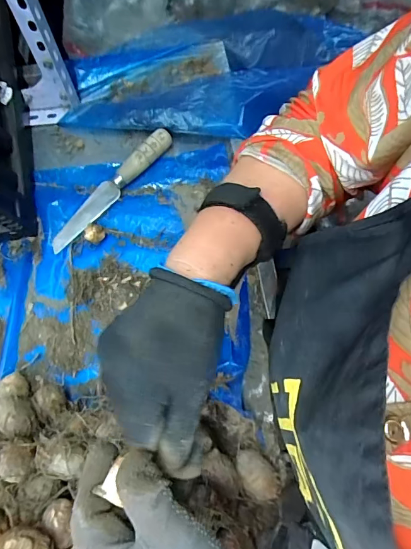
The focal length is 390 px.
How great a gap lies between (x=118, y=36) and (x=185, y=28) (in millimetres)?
416

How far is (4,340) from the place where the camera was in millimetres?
446

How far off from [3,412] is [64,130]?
376mm

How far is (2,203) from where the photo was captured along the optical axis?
1.322 feet

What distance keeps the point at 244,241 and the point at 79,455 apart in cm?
25.9

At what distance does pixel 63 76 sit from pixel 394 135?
0.428m

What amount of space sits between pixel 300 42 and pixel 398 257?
55.8cm

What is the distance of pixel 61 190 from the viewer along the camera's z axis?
1.669 feet

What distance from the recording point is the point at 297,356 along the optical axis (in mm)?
231

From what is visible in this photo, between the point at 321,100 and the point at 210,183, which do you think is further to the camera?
the point at 210,183

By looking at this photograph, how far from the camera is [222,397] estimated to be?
0.408 meters

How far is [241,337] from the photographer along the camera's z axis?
1.426ft

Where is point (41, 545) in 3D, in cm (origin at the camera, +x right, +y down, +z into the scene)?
(-12.7, 21.0, 30.0)

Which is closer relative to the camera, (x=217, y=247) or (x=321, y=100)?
(x=217, y=247)

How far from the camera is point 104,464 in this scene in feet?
0.818

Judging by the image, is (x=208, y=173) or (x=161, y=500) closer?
(x=161, y=500)

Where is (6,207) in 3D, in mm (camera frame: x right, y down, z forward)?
(-210, -71, 409)

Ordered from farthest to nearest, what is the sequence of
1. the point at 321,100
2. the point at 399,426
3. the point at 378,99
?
the point at 321,100
the point at 378,99
the point at 399,426

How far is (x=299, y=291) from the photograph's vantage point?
238 millimetres

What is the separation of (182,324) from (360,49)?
0.231 m

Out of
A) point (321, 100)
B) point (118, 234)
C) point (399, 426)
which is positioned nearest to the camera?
point (399, 426)

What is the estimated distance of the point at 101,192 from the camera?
501 mm

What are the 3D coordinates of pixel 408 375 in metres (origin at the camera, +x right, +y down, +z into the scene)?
(0.092, 0.046, 0.175)
